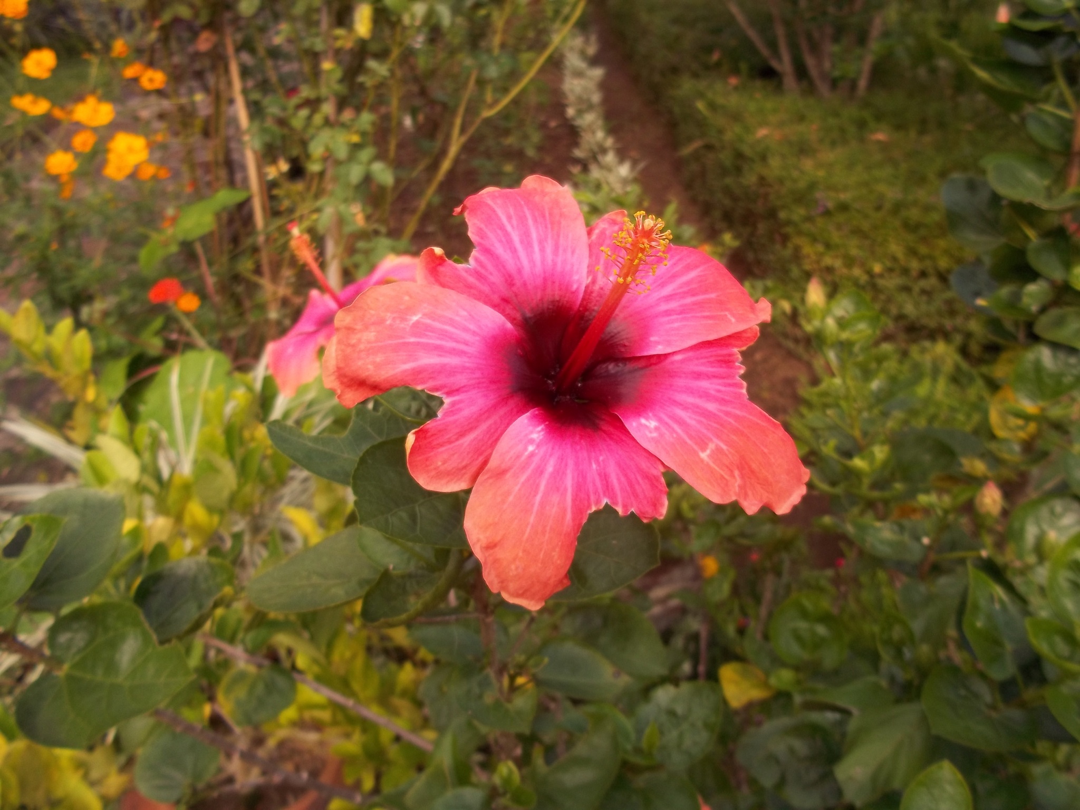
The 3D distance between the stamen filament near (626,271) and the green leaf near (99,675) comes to nineteen centimetres.
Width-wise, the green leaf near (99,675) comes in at five centimetres.
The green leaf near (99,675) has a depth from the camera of twenty-two centimetres.
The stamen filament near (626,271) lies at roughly twenty-two centimetres from the camera.
